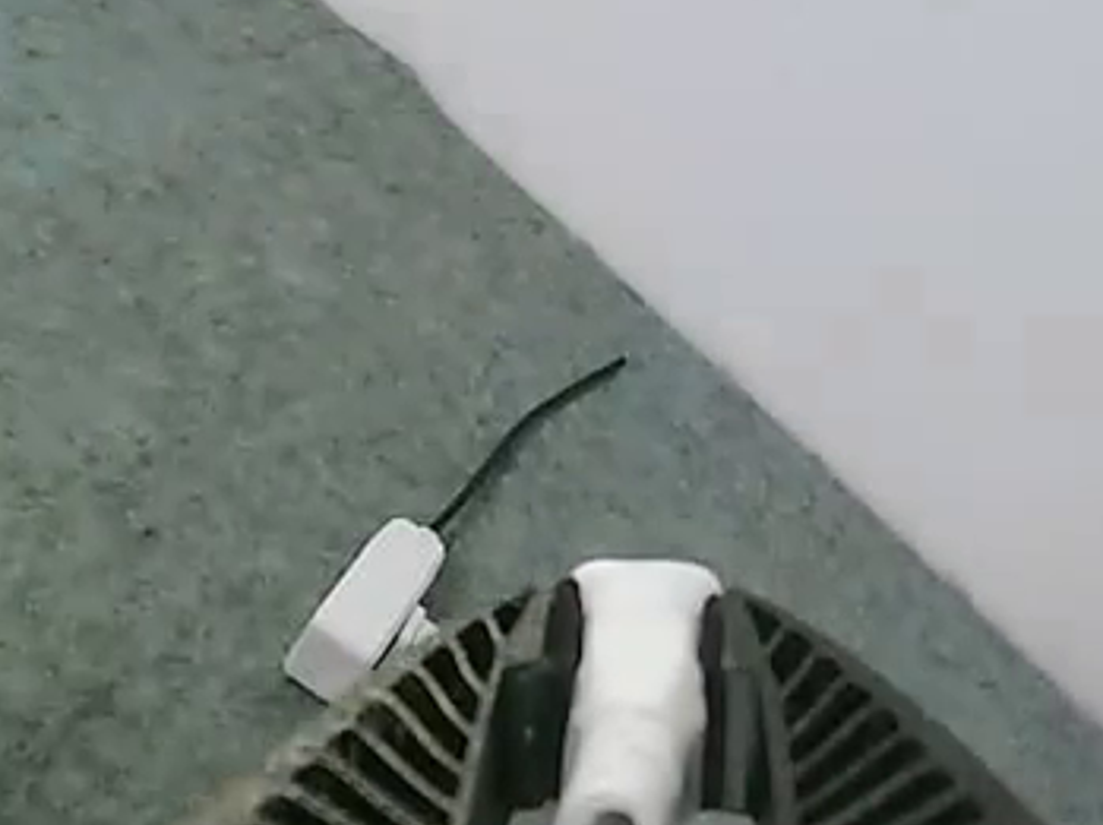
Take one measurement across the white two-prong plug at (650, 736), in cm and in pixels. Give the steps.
True span ≈ 1.1 cm
Edge pixels: (568, 730), (703, 740)
Span in pixels = √((703 − 568)² + (740 − 730)²) = 135 px
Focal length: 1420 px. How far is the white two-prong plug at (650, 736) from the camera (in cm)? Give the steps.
Distance from the camera = focal length × true span / span in pixels = 1420 × 1.1 / 135 = 11.6 cm
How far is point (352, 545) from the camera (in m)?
0.429
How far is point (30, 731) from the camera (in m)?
0.353
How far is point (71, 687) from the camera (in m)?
0.364
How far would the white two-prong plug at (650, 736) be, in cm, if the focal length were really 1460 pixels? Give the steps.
Distance from the camera = focal length × true span / span in pixels = 1460 × 1.1 / 135 = 11.9 cm
